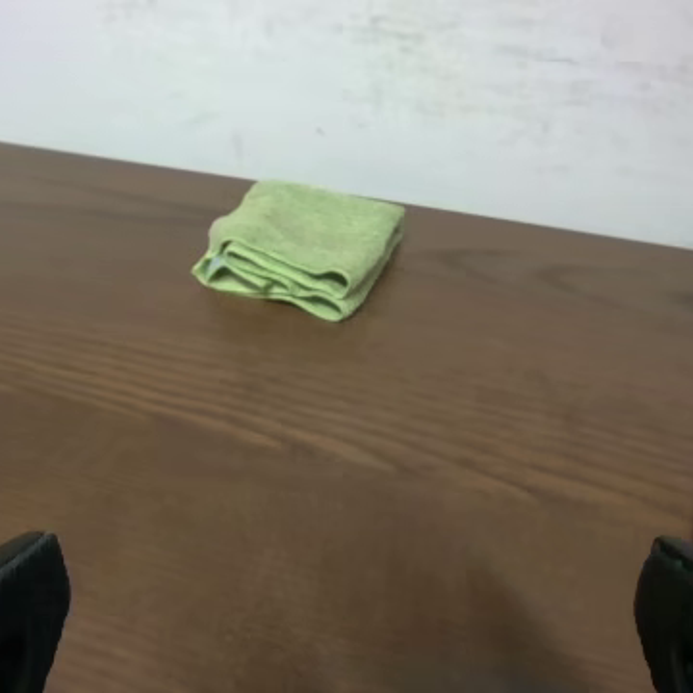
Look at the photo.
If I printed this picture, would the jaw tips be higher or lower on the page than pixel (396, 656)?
higher
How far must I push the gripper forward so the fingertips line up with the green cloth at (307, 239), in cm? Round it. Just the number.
39
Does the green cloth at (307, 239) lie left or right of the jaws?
left
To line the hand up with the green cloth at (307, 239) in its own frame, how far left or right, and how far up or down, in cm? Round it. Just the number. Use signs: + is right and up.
-3, -6
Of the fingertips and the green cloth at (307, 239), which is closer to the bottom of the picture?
the fingertips
